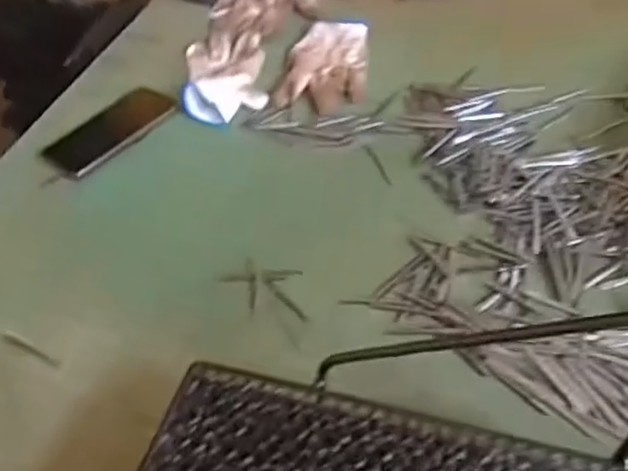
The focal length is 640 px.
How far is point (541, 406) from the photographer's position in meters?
0.508

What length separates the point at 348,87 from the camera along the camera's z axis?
2.637 feet

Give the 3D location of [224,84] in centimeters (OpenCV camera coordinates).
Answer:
(-11.2, -18.8, 79.4)

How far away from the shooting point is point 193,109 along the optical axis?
77.7 centimetres

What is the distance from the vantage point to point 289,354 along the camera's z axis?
55.7cm

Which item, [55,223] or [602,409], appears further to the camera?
[55,223]

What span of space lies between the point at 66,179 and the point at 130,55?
0.801ft

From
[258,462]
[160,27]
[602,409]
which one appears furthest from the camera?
[160,27]

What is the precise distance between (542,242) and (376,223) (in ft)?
0.538

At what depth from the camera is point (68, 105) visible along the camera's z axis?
0.802 m

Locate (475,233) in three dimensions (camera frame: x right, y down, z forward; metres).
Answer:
(0.163, -0.002, 0.639)

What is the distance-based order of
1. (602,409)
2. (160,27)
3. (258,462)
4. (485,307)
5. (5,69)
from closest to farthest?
(258,462), (602,409), (485,307), (160,27), (5,69)

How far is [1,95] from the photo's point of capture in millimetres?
1696

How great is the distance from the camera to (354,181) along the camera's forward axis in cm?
70.2

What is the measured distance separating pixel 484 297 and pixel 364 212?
0.531ft

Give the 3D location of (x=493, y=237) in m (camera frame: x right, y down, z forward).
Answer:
(0.178, 0.002, 0.631)

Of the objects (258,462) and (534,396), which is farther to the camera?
(534,396)

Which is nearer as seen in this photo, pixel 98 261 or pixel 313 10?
pixel 98 261

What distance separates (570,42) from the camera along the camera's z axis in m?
0.894

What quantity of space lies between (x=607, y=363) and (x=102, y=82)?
680 millimetres

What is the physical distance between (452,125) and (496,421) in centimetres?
36.4

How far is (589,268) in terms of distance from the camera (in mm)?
590

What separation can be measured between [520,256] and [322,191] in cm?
22.1
